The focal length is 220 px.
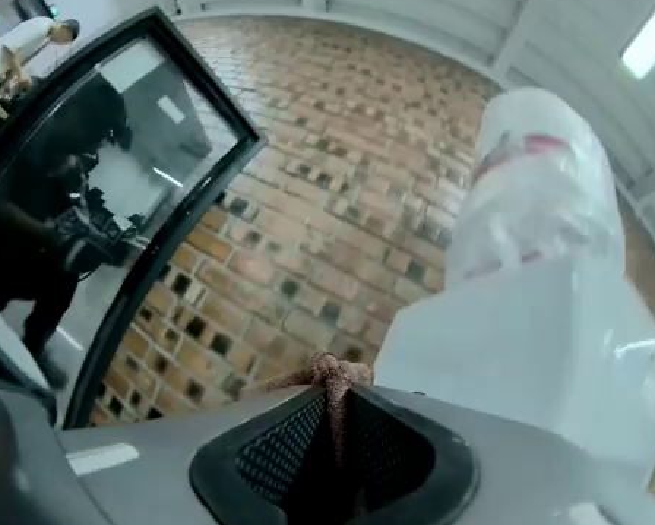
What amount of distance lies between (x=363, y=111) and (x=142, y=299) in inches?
33.02

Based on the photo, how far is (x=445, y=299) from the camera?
0.206 metres

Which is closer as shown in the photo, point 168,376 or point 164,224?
point 164,224

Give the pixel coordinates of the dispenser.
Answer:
[538, 345]

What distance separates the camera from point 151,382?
396mm

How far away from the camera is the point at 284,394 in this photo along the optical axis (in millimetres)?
91

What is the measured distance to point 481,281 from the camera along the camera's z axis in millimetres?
158

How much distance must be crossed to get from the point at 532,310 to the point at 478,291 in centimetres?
6.3

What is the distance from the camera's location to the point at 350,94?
742mm

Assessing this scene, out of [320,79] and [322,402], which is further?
[320,79]

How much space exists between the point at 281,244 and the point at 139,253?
296 millimetres

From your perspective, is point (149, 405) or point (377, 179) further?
point (377, 179)

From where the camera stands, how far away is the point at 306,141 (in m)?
0.641

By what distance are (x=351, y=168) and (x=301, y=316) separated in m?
0.430

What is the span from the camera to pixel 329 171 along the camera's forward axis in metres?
0.602

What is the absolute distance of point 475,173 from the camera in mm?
327

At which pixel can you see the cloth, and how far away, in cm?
[332, 380], 10.6 cm

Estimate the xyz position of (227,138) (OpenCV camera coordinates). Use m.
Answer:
(-0.205, -0.255, 0.403)

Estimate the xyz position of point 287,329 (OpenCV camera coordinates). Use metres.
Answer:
(-0.087, 0.144, 0.457)
